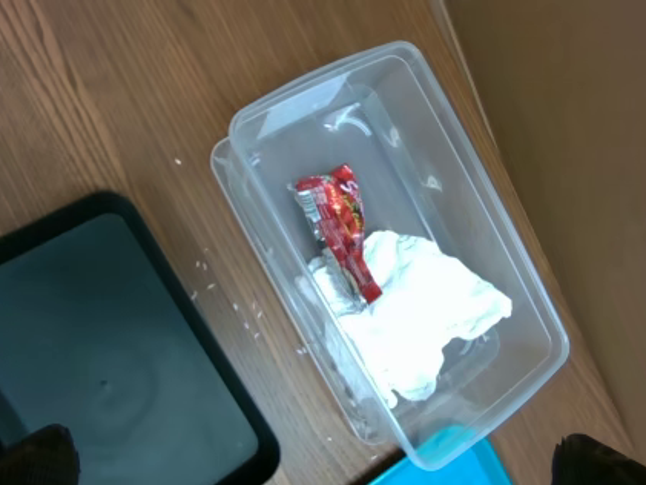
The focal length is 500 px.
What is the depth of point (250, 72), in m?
0.479
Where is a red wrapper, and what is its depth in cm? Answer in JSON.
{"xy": [327, 192], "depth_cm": 46.5}
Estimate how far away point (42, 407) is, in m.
0.393
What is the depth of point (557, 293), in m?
0.586
